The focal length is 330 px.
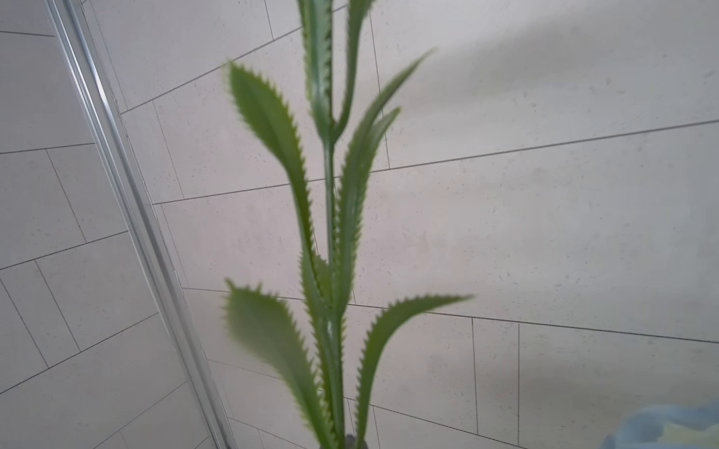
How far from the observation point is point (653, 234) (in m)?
0.212

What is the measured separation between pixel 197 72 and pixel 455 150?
0.280 m

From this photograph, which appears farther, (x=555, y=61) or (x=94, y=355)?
(x=94, y=355)

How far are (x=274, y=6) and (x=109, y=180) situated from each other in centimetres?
35.0

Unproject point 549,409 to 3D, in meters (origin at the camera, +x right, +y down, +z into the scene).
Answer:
(0.162, 0.148, 0.274)

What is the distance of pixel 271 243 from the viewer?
1.240 feet

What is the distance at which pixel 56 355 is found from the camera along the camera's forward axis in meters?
0.403

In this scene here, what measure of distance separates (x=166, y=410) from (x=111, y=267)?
0.802 ft

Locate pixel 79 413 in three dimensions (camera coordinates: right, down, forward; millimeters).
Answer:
(-396, 249, 420)

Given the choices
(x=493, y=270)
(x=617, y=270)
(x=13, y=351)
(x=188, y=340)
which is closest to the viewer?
(x=617, y=270)

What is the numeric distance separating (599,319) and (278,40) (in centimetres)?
32.8

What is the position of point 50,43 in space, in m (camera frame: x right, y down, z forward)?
(-0.388, -0.210, 0.415)

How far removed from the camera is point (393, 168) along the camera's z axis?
282 millimetres

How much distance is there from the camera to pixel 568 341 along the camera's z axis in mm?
252

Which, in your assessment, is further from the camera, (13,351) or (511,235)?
(13,351)

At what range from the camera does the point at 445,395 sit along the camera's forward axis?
0.322 meters

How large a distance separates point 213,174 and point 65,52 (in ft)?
0.834

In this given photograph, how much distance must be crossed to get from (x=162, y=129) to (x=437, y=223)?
35.7cm

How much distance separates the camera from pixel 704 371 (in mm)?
218

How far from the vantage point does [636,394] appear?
24.0cm

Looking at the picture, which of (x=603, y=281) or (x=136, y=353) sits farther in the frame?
(x=136, y=353)

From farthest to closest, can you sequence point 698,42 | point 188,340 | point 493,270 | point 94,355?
point 188,340
point 94,355
point 493,270
point 698,42

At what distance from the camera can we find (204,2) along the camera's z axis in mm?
324
